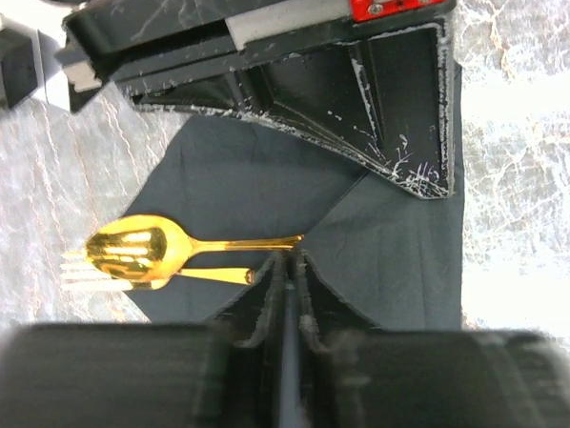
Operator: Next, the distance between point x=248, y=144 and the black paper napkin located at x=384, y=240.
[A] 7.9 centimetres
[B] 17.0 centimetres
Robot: A
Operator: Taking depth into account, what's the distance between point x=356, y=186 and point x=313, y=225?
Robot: 2.7 centimetres
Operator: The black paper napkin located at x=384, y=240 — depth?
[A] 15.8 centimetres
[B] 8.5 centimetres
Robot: A
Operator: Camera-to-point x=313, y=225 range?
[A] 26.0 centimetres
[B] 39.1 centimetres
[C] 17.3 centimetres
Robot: C
